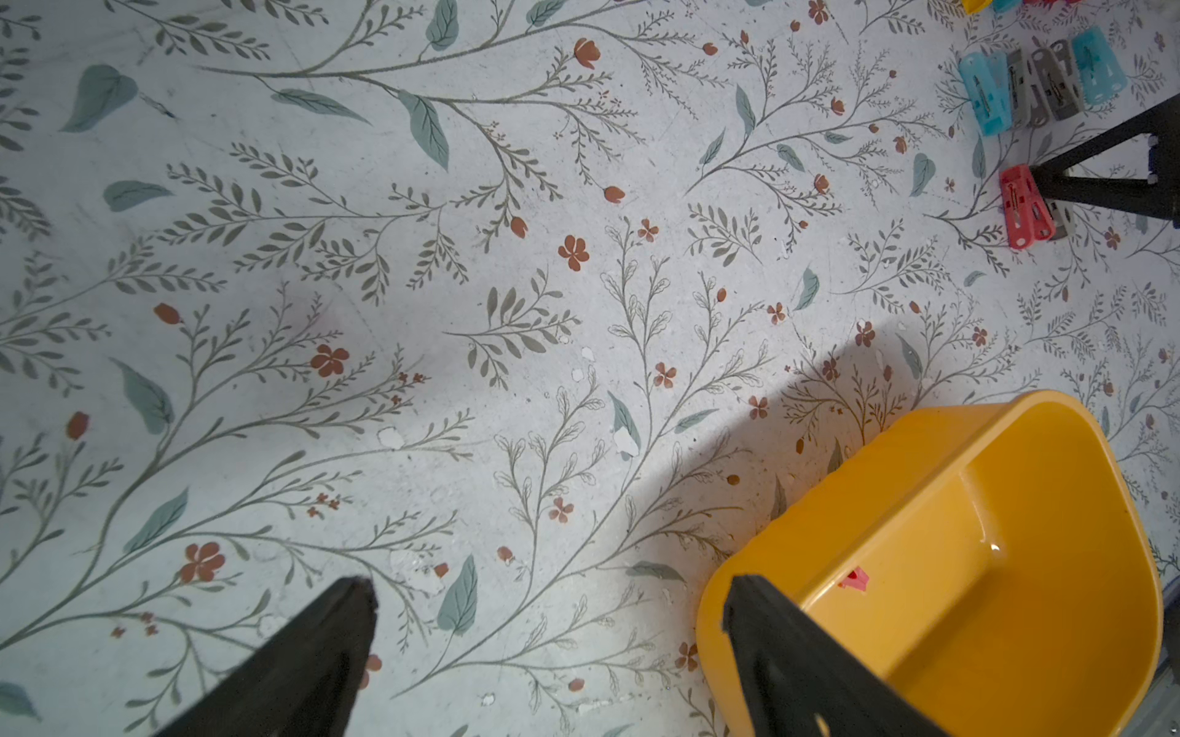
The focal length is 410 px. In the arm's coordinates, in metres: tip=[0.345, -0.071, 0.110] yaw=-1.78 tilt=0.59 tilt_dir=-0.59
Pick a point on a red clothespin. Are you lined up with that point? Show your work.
Red clothespin: pixel (1026, 210)
Going straight down, the gripper lands at: (514, 488)
Offset right in the image ≈ 0.375 m
Offset up in the image ≈ 0.171 m
Image right, in the arm's axes = (cos(yaw), sin(yaw)) = (cos(-1.78), sin(-1.78)) = (-0.208, -0.978)
Image up, in the arm's axes = (-sin(yaw), cos(yaw)) = (0.978, -0.208)
Move = offset right × image right + offset up × image up = 0.375 × (-0.208, -0.978) + 0.171 × (0.978, -0.208) = (0.089, -0.402) m
Target = tip + move = (0.345, -0.071) + (0.089, -0.402) = (0.434, -0.473) m
Distance to move = √(0.089² + (-0.402)²) = 0.412 m
Lined up (within 0.02 m)? 0.412 ≥ 0.02, so no
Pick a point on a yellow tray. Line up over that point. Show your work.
Yellow tray: pixel (1005, 618)
Going straight down, the gripper lands at: (514, 488)
Offset right in the image ≈ 0.314 m
Offset up in the image ≈ -0.090 m
Image right, in the arm's axes = (cos(yaw), sin(yaw)) = (cos(-1.78), sin(-1.78)) = (-0.208, -0.978)
Image up, in the arm's axes = (-sin(yaw), cos(yaw)) = (0.978, -0.208)
Move = offset right × image right + offset up × image up = 0.314 × (-0.208, -0.978) + (-0.090) × (0.978, -0.208) = (-0.153, -0.288) m
Target = tip + move = (0.345, -0.071) + (-0.153, -0.288) = (0.192, -0.359) m
Distance to move = √((-0.153)² + (-0.288)²) = 0.326 m
Lined up before moving (within 0.02 m)? 0.326 ≥ 0.02, so no
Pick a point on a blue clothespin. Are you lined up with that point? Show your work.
Blue clothespin: pixel (989, 101)
Going straight down, the gripper lands at: (514, 488)
Offset right in the image ≈ 0.351 m
Offset up in the image ≈ 0.249 m
Image right, in the arm's axes = (cos(yaw), sin(yaw)) = (cos(-1.78), sin(-1.78)) = (-0.208, -0.978)
Image up, in the arm's axes = (-sin(yaw), cos(yaw)) = (0.978, -0.208)
Move = offset right × image right + offset up × image up = 0.351 × (-0.208, -0.978) + 0.249 × (0.978, -0.208) = (0.171, -0.395) m
Target = tip + move = (0.345, -0.071) + (0.171, -0.395) = (0.516, -0.466) m
Distance to move = √(0.171² + (-0.395)²) = 0.430 m
Lined up (within 0.02 m)? 0.430 ≥ 0.02, so no
